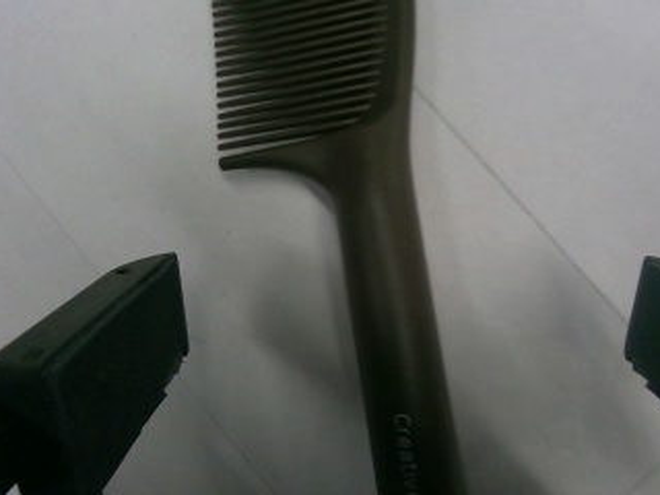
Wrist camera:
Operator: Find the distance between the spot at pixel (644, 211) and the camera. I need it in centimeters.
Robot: 10.5 cm
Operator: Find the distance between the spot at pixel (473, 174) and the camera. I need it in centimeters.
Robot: 11.0 cm
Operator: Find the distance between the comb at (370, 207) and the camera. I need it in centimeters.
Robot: 9.9 cm
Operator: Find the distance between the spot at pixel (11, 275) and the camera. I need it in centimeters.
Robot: 12.2 cm
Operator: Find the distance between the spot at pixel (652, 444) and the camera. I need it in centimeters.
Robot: 10.3 cm
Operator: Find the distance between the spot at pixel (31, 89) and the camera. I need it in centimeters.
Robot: 12.4 cm
